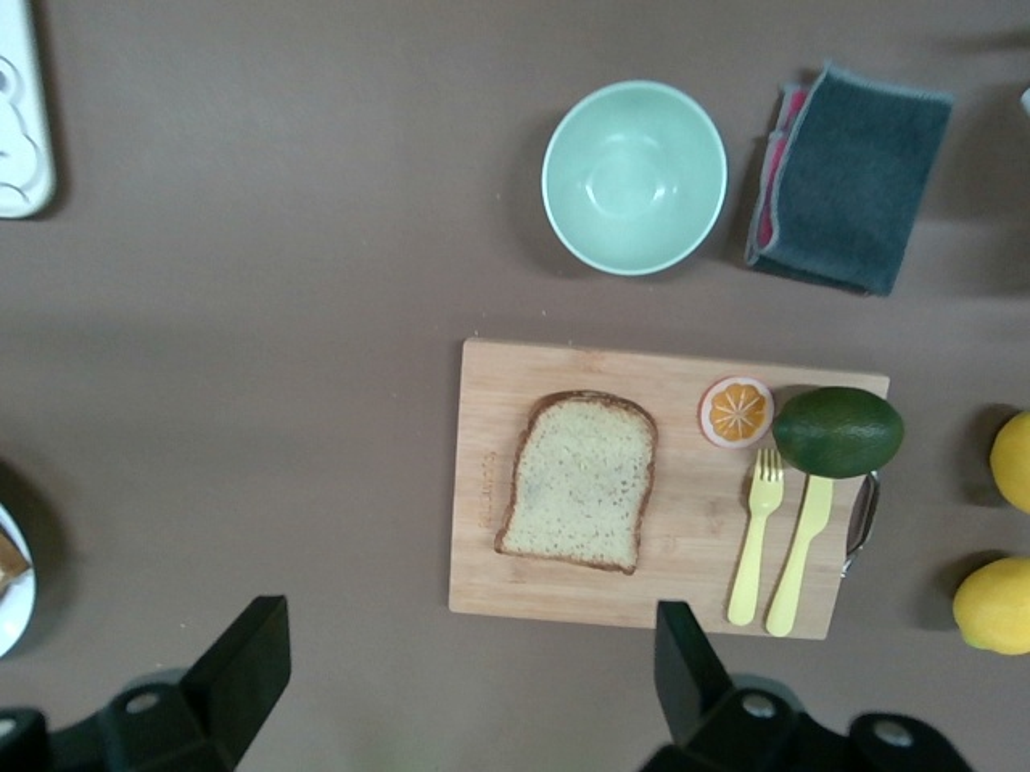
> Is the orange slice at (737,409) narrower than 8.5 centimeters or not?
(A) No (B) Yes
(B) Yes
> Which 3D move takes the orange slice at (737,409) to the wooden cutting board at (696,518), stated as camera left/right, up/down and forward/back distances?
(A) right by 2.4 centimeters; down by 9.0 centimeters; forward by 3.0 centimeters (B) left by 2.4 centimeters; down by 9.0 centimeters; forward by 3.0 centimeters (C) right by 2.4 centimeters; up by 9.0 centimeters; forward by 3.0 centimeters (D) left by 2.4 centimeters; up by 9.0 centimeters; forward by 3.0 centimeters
(B) left by 2.4 centimeters; down by 9.0 centimeters; forward by 3.0 centimeters
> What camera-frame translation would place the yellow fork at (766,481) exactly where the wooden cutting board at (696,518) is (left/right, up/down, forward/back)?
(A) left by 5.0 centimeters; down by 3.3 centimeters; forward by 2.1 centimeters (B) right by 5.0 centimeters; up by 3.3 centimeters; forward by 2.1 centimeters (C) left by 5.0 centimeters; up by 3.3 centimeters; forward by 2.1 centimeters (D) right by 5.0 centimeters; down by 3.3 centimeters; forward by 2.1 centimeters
(A) left by 5.0 centimeters; down by 3.3 centimeters; forward by 2.1 centimeters
